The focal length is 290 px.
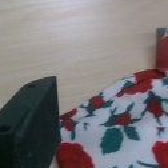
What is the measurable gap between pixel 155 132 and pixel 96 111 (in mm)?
46

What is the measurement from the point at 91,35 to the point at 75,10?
0.118 ft

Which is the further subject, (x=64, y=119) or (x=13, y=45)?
(x=13, y=45)

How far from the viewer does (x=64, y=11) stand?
0.911 ft

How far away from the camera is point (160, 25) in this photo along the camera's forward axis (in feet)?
0.935

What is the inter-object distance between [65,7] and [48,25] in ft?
0.107

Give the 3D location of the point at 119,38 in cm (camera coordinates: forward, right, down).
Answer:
(26.7, 3.3, -4.3)

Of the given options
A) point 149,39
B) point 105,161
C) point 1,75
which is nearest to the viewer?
point 105,161

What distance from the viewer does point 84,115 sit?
0.210 meters

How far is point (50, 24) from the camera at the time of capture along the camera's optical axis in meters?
0.264

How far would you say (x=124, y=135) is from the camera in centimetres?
20.4

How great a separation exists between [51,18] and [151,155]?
151 millimetres

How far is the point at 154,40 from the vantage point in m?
0.271

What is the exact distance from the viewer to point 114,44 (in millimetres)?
260

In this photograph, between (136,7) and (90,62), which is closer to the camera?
(90,62)

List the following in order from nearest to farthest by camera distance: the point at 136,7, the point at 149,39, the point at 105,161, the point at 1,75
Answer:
the point at 105,161 → the point at 1,75 → the point at 149,39 → the point at 136,7

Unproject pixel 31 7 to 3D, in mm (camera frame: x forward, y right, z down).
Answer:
(274, -48, -71)

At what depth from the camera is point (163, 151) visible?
7.92 inches

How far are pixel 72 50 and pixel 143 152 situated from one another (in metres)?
0.104

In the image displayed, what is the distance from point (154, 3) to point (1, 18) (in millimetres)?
157

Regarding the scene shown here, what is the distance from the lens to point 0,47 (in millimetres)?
239

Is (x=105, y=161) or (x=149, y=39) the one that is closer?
(x=105, y=161)

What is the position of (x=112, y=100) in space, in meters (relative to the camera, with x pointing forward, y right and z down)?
(0.218, 0.022, 0.012)
